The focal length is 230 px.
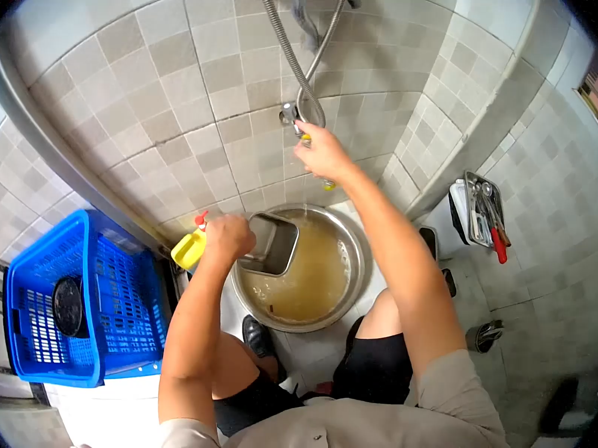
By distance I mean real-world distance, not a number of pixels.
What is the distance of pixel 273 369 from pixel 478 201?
99.6cm

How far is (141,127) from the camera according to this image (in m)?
0.35

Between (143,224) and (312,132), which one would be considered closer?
(312,132)

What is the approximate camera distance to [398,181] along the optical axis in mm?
854

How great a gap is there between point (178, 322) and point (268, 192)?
0.53m

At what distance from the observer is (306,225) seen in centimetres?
87.3

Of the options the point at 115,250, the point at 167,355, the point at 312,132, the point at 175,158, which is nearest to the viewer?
the point at 167,355

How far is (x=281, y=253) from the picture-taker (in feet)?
2.05

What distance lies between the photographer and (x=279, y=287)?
2.589 ft

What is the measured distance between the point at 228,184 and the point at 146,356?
1.960 feet

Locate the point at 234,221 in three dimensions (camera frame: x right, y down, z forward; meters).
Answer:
(-0.122, -0.006, 0.427)

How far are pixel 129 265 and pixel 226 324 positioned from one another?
16.60 inches

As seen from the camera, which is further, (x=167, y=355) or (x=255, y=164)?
(x=255, y=164)

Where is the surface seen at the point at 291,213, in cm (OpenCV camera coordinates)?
(-2.8, -4.1, 87.1)

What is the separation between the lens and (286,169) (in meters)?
0.68

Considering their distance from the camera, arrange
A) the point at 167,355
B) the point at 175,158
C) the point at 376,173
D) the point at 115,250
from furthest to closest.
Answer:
the point at 376,173 → the point at 115,250 → the point at 175,158 → the point at 167,355

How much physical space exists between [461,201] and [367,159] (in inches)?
15.27

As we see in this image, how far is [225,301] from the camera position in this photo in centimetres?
83.5

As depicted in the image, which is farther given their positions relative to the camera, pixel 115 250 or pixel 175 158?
pixel 115 250

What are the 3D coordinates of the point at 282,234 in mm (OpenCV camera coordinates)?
(-45, 28, 624)

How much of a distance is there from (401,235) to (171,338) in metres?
0.38

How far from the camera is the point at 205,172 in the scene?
0.57 meters

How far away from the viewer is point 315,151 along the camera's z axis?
14.73 inches
